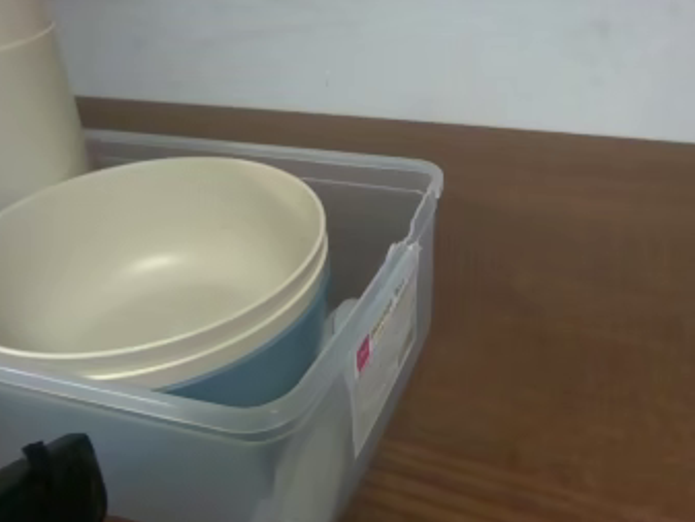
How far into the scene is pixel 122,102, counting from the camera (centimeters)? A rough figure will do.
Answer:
Somewhere near 79 cm.
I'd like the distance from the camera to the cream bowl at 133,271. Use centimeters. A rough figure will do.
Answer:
It's 40 cm away.
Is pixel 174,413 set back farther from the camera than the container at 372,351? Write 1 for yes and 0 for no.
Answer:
0
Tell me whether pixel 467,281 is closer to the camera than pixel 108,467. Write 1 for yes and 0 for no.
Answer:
0
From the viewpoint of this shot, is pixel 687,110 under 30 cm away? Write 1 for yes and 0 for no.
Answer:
0
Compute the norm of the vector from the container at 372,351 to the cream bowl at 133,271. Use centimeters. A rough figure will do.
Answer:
~18 cm
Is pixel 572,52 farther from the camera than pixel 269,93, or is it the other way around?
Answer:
The farther one is pixel 269,93.
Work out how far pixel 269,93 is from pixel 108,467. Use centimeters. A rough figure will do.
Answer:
About 51 cm apart.
